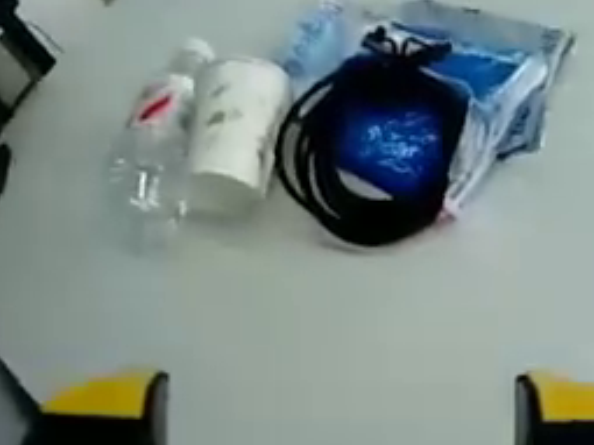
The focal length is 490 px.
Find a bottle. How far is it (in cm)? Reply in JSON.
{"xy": [150, 157], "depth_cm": 30.2}
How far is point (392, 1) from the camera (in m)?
0.397
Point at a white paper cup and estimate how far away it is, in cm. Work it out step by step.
Pixel: (243, 101)
Edges: (227, 215), (246, 60)
Apparent size = √((246 − 227)² + (215 − 60)²) = 156 px
True size ≈ 9.6 cm
Depth = focal length × true size ÷ apparent size = 490 × 9.6 ÷ 156 = 30.2 cm
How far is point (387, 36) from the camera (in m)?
0.293
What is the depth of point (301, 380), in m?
0.224
